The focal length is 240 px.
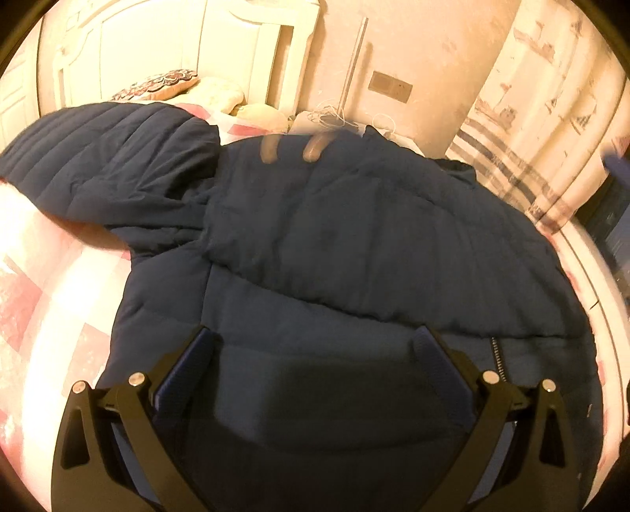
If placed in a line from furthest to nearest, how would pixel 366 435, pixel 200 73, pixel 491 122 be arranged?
pixel 200 73 → pixel 491 122 → pixel 366 435

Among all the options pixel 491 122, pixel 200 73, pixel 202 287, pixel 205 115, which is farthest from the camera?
pixel 200 73

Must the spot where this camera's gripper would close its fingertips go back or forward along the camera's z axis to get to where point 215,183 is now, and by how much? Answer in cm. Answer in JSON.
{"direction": "forward", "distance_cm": 4.2}

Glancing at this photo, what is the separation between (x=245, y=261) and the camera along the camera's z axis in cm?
13.9

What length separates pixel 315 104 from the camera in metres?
0.849

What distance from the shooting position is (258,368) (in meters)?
0.108

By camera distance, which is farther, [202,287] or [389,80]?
[389,80]

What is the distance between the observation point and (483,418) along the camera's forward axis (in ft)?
0.154

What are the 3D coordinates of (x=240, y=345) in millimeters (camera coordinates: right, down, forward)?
(-36, 42, 114)

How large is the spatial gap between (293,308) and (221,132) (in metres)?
0.270

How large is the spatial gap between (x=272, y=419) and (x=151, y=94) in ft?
2.681

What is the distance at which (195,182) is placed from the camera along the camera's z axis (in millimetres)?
164

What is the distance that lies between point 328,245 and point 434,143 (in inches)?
43.01

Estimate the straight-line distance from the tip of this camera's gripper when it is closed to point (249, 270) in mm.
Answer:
48

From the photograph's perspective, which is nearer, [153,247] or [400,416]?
[400,416]

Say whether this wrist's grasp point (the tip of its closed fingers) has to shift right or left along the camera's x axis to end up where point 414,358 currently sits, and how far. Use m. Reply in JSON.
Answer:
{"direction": "right", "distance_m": 0.059}

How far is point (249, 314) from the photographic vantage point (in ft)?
0.413

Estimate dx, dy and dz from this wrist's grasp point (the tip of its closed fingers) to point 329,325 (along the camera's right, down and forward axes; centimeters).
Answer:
(0.9, 0.0, 0.0)

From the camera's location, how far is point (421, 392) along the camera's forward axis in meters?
0.111

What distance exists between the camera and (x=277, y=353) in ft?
0.377

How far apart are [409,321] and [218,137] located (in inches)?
8.55

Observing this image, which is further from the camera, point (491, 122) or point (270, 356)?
point (491, 122)

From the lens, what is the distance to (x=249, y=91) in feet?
2.550

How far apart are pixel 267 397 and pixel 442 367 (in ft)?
0.261

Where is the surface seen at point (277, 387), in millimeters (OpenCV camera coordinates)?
(-17, 59, 104)

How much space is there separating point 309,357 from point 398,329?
0.058 m

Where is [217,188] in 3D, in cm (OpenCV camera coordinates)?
(-7.2, -5.5, 16.9)
